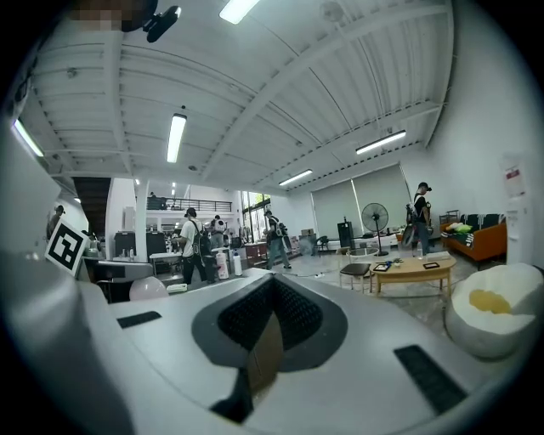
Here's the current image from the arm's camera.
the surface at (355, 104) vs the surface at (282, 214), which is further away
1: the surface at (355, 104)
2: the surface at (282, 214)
2

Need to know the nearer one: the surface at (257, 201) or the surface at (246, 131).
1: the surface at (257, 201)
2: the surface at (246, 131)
2

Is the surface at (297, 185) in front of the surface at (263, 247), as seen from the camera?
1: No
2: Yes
1

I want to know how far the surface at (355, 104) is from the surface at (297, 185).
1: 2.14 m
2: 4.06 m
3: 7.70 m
2

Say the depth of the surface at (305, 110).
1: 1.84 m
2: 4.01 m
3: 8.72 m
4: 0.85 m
1

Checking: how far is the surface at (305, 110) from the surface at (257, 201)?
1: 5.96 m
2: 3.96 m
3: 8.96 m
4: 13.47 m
2

